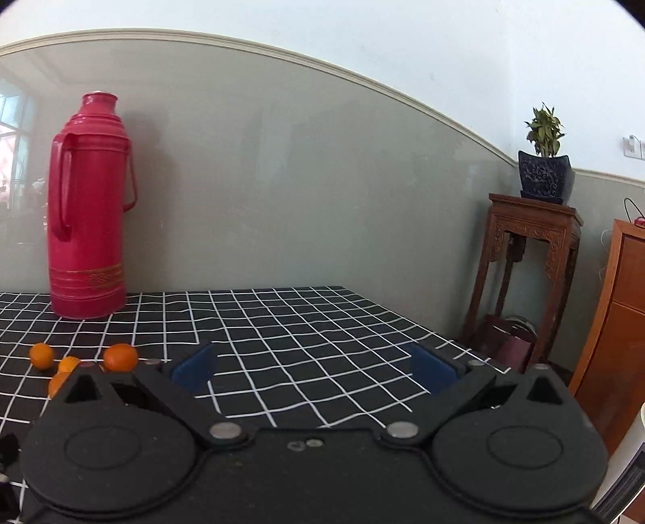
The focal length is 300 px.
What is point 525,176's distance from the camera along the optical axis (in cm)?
75.9

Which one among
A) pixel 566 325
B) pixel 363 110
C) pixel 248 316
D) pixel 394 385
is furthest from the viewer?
pixel 566 325

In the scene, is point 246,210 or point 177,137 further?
point 246,210

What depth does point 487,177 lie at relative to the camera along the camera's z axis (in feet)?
3.218

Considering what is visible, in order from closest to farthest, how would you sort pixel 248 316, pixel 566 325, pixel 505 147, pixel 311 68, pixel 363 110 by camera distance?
pixel 248 316 < pixel 311 68 < pixel 363 110 < pixel 566 325 < pixel 505 147

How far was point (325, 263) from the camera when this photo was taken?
0.717m

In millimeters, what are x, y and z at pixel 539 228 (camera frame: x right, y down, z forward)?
(663, -137, 699)

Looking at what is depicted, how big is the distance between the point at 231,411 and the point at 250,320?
0.738 ft

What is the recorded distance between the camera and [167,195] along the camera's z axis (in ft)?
1.688

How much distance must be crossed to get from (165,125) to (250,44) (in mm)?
259

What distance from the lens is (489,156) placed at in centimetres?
96.6

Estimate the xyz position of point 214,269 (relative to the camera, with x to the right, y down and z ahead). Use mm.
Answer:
(-206, -12, 592)

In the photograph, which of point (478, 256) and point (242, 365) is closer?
point (242, 365)

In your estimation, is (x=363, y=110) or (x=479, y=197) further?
(x=479, y=197)

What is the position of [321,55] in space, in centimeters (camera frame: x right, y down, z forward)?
(1.7, -53.9, 59.2)

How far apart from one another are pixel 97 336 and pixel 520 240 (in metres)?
1.266

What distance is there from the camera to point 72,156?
0.292 meters

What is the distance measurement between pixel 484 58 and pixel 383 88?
71.8 cm

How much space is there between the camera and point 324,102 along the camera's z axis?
61.6cm

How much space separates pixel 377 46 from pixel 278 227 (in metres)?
0.599

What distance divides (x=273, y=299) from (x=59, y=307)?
39.9 cm

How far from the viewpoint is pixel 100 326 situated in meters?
0.352

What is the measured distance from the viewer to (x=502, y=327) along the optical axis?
2.914 feet
